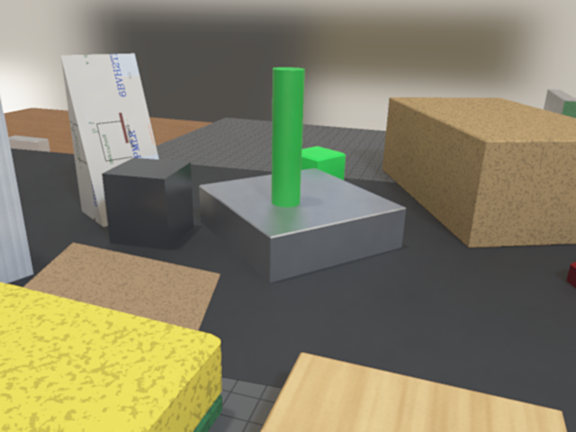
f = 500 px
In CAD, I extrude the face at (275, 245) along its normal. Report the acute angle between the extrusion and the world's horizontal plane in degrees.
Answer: 0°.
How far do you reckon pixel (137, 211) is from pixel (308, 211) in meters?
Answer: 0.082 metres.
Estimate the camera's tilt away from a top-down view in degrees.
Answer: 69°.
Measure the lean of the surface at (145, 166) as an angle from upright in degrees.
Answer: 90°.
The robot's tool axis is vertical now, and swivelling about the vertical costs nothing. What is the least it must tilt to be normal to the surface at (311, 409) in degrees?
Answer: 0°.
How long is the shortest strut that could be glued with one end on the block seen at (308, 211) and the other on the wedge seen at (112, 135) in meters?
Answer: 0.027 metres.
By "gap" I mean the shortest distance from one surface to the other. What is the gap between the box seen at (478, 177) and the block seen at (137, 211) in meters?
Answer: 0.140 metres.
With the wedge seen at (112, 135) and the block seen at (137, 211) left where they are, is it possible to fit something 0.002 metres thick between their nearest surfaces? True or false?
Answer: True.
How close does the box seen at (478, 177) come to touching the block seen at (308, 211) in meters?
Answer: 0.034 metres.
